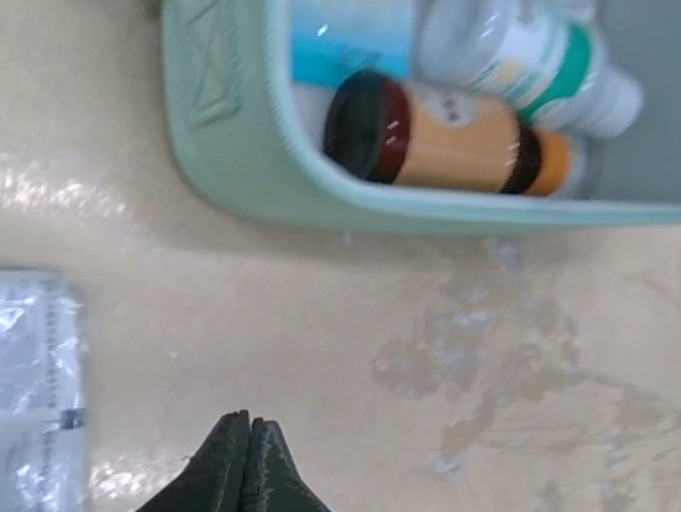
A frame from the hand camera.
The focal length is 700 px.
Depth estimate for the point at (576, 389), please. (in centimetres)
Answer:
36cm.
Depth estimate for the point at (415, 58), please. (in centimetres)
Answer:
29cm.
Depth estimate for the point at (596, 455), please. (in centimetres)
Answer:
37cm.
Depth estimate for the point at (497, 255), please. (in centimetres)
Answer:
34cm.
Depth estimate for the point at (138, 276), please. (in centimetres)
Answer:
24cm.
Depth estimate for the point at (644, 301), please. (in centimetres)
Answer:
39cm.
